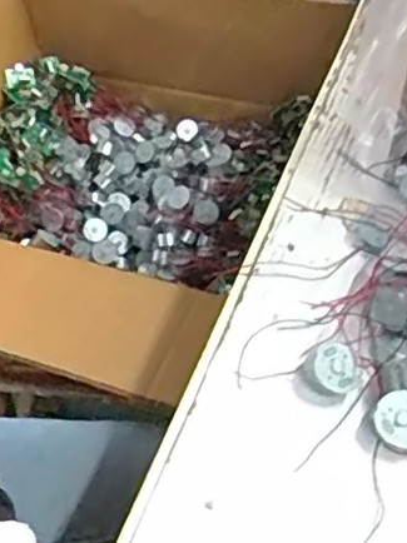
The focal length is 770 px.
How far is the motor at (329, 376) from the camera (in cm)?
35.9
